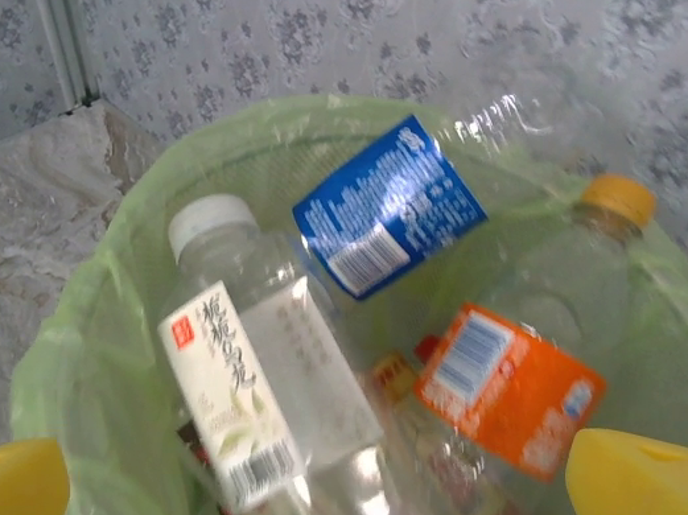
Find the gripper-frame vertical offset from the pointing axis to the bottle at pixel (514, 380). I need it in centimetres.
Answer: 5.9 cm down.
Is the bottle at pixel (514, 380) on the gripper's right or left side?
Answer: Right.
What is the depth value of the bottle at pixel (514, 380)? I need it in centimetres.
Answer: 20.6 cm.
